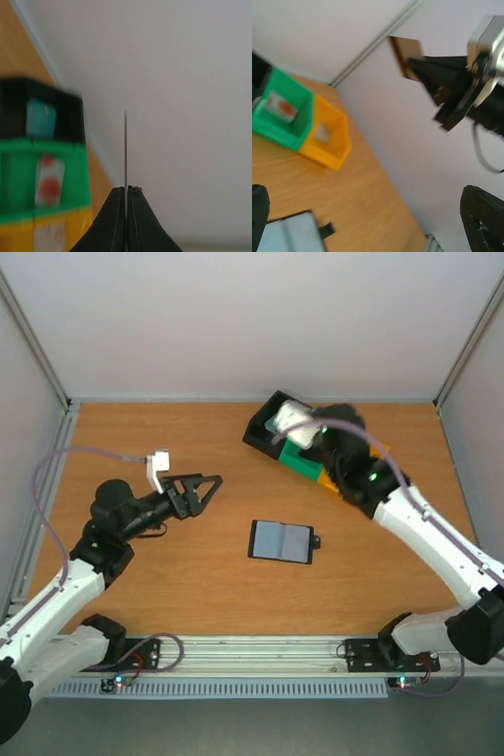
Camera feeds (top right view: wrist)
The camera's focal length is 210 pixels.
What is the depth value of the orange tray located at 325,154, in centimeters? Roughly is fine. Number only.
50

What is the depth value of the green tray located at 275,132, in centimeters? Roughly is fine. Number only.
42

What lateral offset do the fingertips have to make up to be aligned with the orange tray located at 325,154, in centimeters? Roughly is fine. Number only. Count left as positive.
10

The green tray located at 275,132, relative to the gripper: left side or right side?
left

